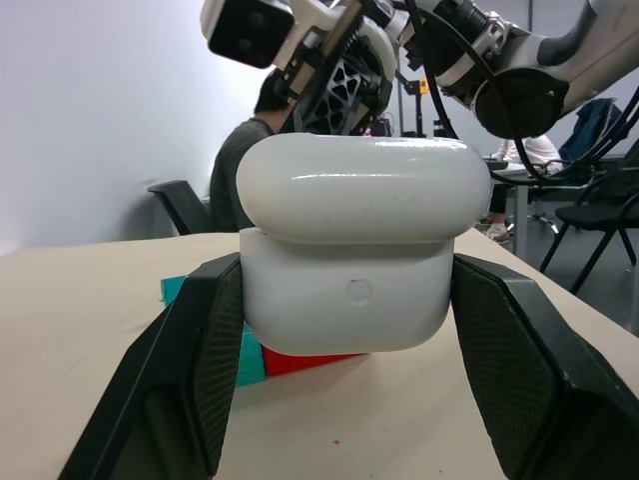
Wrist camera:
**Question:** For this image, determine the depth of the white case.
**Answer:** ~87 mm

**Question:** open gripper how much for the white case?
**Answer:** ~50 mm

